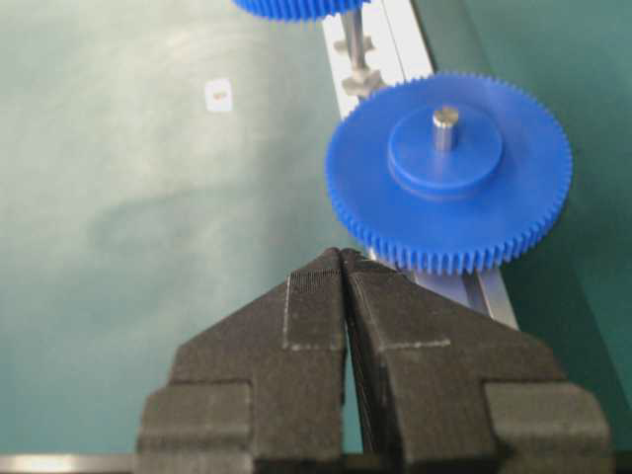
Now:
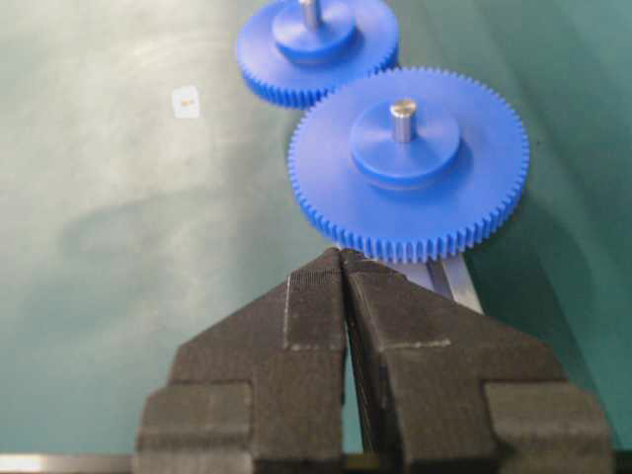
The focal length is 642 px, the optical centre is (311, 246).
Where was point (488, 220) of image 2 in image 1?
[527, 236]
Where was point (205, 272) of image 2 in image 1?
[235, 270]
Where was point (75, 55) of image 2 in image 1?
[107, 42]
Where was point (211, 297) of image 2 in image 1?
[241, 297]
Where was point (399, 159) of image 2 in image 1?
[438, 168]
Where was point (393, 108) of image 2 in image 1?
[435, 116]
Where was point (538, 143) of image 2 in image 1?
[577, 154]
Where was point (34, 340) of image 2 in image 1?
[62, 332]
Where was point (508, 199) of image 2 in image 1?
[548, 215]
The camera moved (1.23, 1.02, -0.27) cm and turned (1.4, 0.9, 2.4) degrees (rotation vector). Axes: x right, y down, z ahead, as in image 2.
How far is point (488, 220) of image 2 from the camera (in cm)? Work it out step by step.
Match in image 1: (527, 236)
Lens distortion: small
Corrected for the turn = (527, 236) rotated by (-1.4, -0.9, -2.4) degrees = (516, 243)
Disparity in x = 516 - 488 = 28 px
Pixels from centre = 516 - 311 = 205 px
Depth = (focal length * move right - pixels from centre * move ahead) / disparity = (642 * 1.23 - 205 * (-0.27)) / 28 = (789.66 - (-55.35)) / 28 = 845.01 / 28 = 30.2 cm
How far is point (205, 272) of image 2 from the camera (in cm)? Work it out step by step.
Match in image 1: (235, 270)
Lens distortion: small
Corrected for the turn = (235, 270) rotated by (-1.4, -0.9, -2.4) degrees = (226, 289)
Disparity in x = 226 - 205 = 21 px
Pixels from centre = 226 - 311 = -85 px
Depth = (focal length * move right - pixels from centre * move ahead) / disparity = (642 * 1.23 - (-85) * (-0.27)) / 21 = (789.66 - 22.95) / 21 = 766.71 / 21 = 36.5 cm
